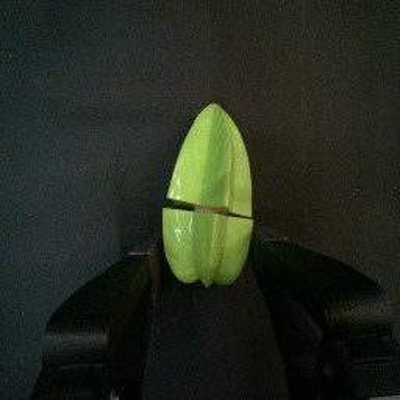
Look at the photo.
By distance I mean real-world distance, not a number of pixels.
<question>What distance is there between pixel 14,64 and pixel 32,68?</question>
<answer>8mm</answer>
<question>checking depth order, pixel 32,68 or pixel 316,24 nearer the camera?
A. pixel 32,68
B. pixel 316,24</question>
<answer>A. pixel 32,68</answer>
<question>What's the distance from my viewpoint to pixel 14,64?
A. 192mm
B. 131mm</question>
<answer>B. 131mm</answer>
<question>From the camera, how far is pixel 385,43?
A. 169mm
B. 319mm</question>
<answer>A. 169mm</answer>
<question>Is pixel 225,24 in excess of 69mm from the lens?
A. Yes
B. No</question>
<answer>A. Yes</answer>
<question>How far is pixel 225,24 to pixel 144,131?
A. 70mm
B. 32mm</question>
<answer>A. 70mm</answer>
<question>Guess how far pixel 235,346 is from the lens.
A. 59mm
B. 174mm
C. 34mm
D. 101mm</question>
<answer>B. 174mm</answer>
